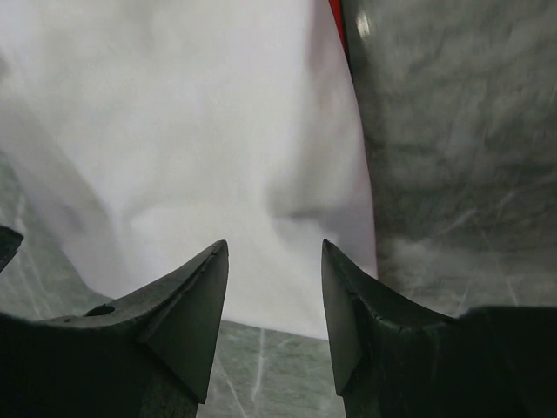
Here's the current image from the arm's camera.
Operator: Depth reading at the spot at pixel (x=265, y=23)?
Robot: 120 mm
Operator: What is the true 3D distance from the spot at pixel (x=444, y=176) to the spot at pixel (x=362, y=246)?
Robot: 46 mm
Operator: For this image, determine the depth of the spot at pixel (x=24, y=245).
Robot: 329 mm
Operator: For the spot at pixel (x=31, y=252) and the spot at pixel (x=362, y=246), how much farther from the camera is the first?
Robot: 173 mm
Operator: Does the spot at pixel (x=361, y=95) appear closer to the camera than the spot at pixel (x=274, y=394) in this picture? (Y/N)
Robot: Y
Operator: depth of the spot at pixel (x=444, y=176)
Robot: 138 mm
